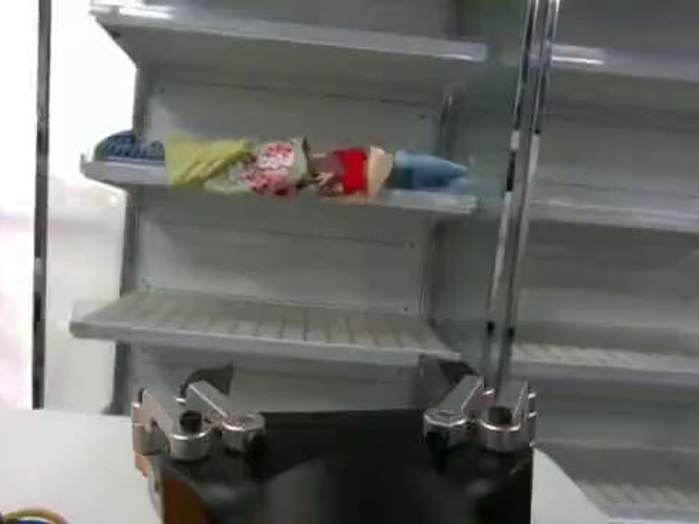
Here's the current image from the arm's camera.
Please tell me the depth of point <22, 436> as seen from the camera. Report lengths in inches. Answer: 17.3 in
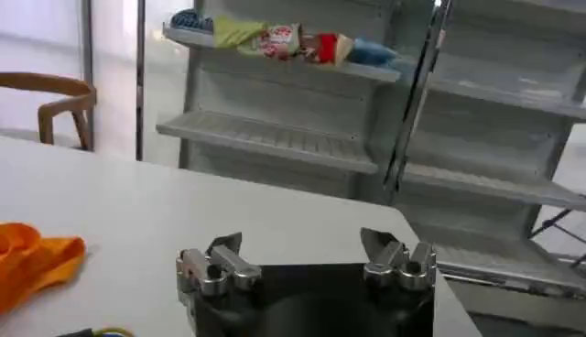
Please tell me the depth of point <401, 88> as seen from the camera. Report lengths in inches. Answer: 43.9 in
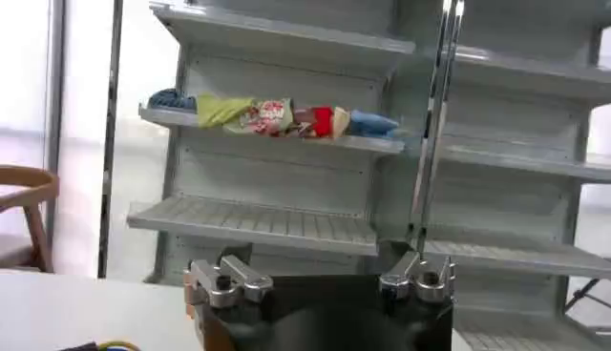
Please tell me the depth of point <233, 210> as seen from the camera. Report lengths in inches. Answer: 51.0 in
